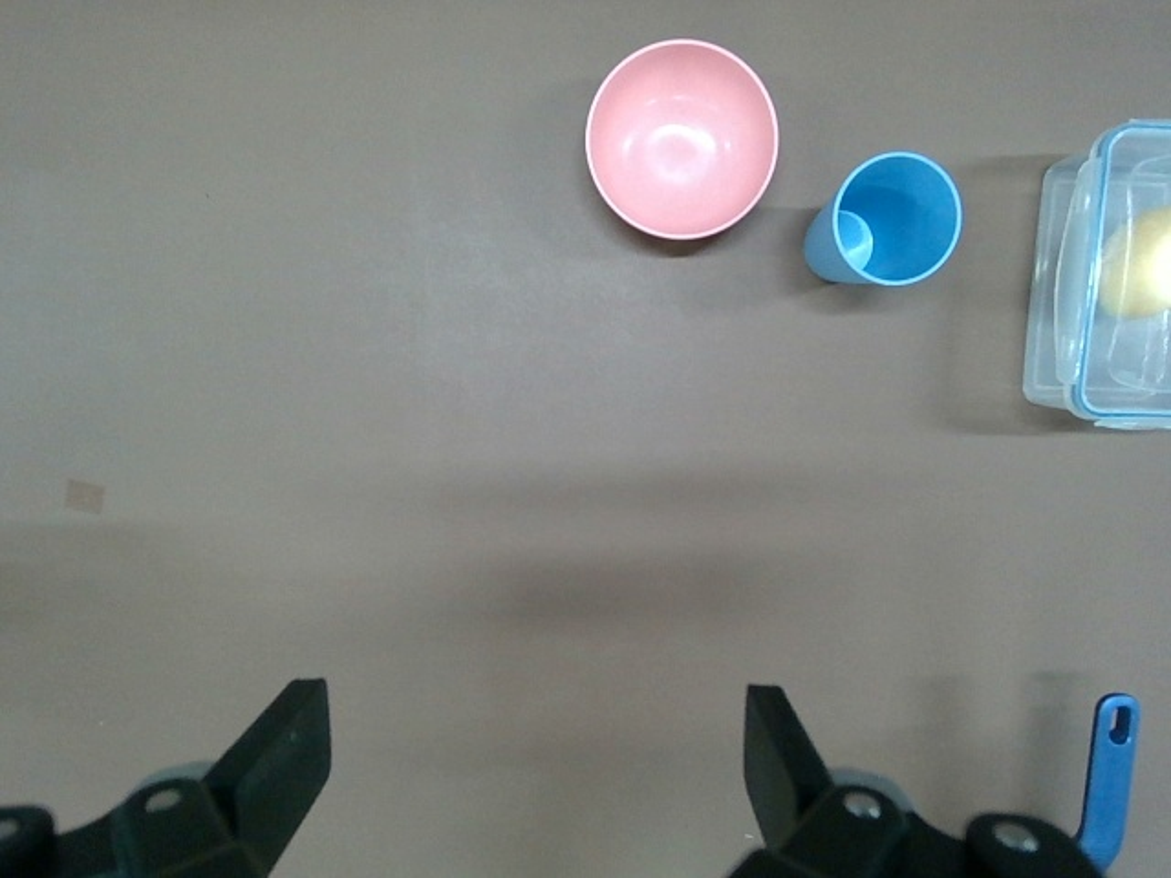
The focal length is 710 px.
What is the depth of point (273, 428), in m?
0.564
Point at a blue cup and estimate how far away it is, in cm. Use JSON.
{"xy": [888, 229], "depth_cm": 52.6}
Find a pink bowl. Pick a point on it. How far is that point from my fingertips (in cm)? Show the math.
Where the fingertips would meet: at (543, 699), depth ≈ 16.4 cm
Pink bowl: at (681, 127), depth ≈ 52.7 cm
Forward = object depth - fingertip depth = 52.7 - 16.4 = 36.3 cm
Right of the fingertips ≈ 7.9 cm
Down from the fingertips ≈ -29.5 cm
Distance = sqrt(forward^2 + right^2 + down^2) = sqrt(36.3^2 + 7.9^2 + (-29.5)^2) = 47.4 cm
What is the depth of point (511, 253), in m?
0.552
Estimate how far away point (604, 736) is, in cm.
59.5
